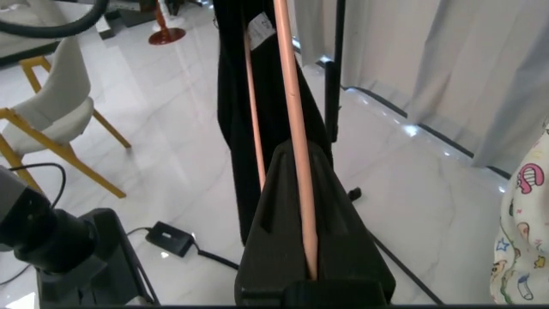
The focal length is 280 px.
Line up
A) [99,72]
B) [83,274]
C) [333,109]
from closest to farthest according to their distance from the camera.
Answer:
[83,274], [333,109], [99,72]

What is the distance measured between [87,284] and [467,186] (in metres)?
1.47

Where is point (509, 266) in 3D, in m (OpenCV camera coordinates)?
(0.409, 0.195, 0.472)

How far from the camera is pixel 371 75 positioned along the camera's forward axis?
1.78 meters

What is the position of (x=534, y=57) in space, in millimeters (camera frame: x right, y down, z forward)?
(965, -354, 1006)

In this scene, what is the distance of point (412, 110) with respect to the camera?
60.74 inches

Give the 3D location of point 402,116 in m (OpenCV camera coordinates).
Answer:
(0.770, -0.225, 1.637)

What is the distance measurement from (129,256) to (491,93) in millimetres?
1486

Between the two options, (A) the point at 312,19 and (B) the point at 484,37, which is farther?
(A) the point at 312,19

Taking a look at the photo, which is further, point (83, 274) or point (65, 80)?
point (65, 80)

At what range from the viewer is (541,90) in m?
1.04

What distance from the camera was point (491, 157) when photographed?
50.01 inches

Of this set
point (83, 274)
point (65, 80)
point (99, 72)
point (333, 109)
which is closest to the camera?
point (83, 274)

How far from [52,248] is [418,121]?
1648mm

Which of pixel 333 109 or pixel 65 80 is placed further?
pixel 65 80

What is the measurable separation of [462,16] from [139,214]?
1.74 m

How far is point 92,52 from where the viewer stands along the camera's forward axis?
9.412 ft

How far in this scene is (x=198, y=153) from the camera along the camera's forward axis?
5.412 feet

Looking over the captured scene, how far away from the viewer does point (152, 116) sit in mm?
1962

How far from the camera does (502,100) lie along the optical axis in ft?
3.74

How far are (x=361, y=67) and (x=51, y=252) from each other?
5.922 feet

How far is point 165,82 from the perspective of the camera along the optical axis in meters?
2.25

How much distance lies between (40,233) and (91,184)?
137.9cm
